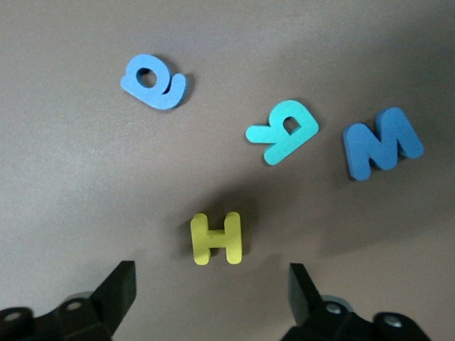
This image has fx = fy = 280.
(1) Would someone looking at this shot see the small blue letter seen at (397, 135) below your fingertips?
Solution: No.
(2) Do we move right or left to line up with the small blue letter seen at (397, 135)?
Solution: Pretty sure it's right.
